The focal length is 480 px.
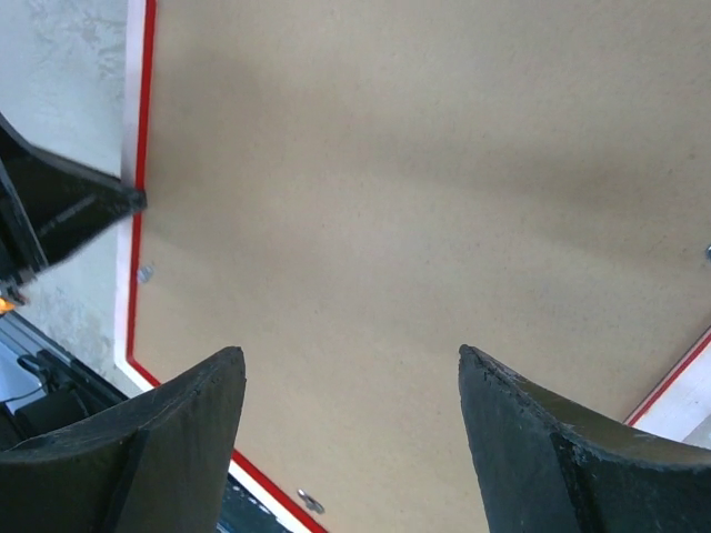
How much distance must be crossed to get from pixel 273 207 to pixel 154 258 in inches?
5.71

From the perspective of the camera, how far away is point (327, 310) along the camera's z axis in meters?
0.27

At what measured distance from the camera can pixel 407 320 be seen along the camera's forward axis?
24.4cm

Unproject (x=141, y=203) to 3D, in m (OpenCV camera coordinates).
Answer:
(-0.146, -0.043, 0.329)

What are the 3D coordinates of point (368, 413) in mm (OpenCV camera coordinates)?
(7, 84, 275)

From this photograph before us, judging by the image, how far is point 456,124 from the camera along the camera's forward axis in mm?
210

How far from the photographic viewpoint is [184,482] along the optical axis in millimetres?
94

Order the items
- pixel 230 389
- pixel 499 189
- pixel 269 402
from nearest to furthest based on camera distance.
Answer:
pixel 230 389
pixel 499 189
pixel 269 402

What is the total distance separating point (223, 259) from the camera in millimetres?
315

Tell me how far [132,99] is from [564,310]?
0.29 meters

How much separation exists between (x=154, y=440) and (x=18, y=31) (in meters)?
0.46

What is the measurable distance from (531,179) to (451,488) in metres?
0.17

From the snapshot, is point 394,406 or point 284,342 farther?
point 284,342

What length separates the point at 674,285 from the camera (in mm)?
180

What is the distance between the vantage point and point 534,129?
0.19m

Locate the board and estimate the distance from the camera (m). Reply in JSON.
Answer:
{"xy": [453, 167], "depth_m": 0.216}

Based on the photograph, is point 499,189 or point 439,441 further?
point 439,441

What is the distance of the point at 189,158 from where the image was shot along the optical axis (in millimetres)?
300
